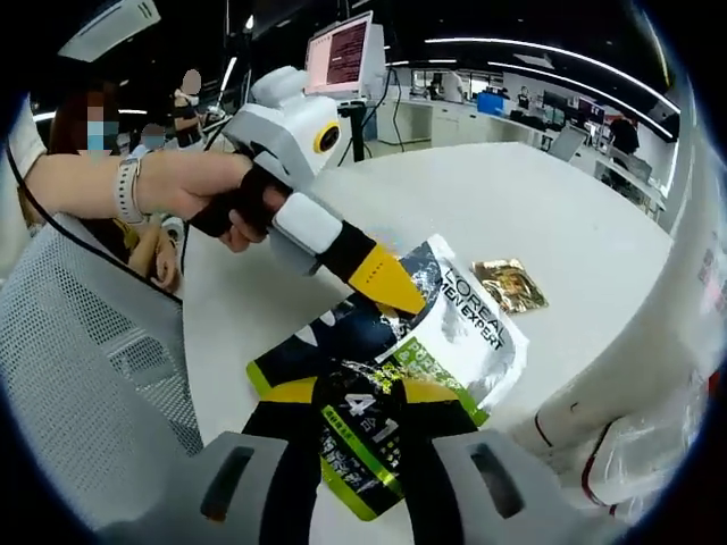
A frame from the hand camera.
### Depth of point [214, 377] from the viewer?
Somewhere near 5.6 in.

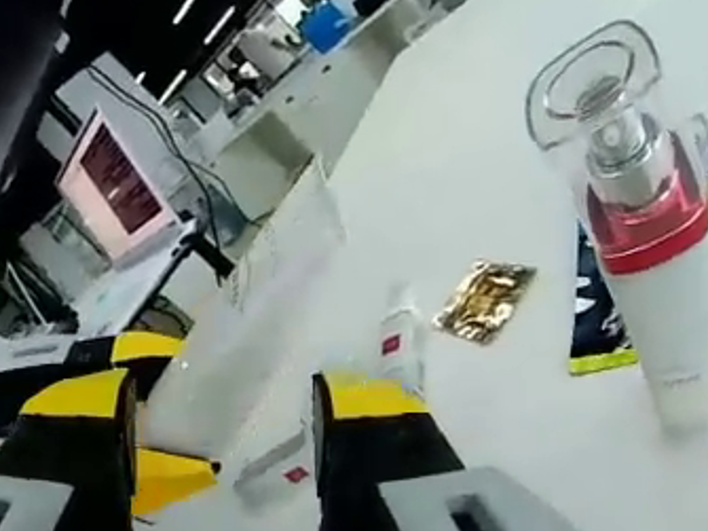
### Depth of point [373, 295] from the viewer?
Somewhere near 17.0 in.

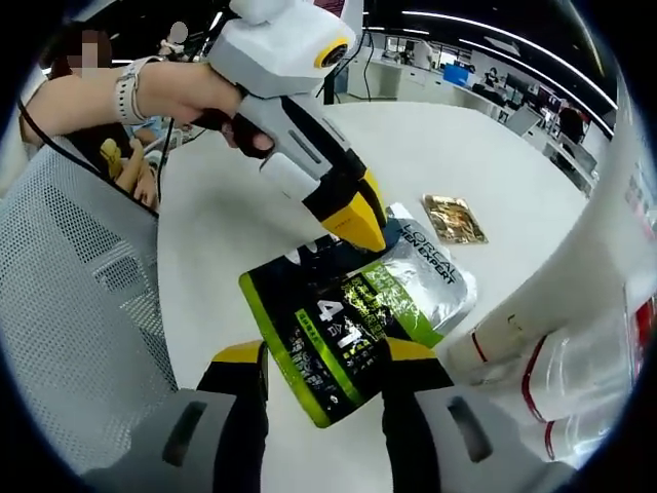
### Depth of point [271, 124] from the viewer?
Somewhere near 3.9 in.

